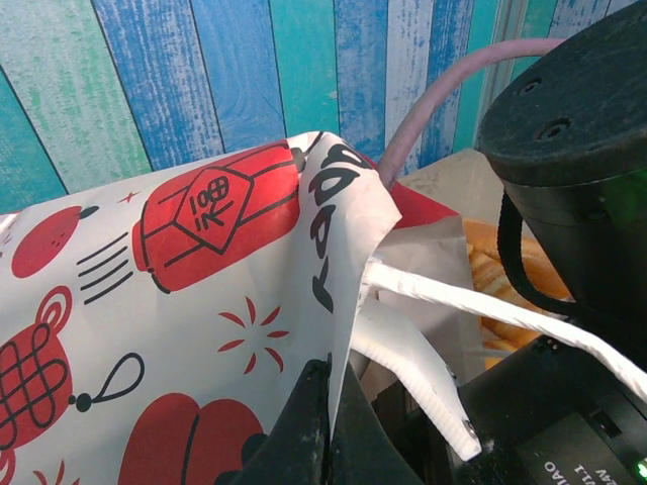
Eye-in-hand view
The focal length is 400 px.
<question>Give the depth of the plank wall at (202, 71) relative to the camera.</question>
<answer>Roughly 46 centimeters</answer>
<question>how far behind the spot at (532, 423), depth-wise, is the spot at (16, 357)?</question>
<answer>Roughly 3 centimeters</answer>
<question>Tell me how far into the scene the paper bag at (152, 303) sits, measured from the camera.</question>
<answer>Roughly 14 centimeters</answer>
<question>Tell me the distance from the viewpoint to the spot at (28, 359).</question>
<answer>Roughly 15 centimeters</answer>
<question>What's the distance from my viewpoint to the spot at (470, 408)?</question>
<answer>Roughly 12 centimeters</answer>
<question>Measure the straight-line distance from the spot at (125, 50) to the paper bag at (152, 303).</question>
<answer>Roughly 38 centimeters</answer>
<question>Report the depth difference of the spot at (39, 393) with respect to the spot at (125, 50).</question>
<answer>Roughly -27 centimeters</answer>
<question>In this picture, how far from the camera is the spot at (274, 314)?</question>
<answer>Roughly 12 centimeters</answer>
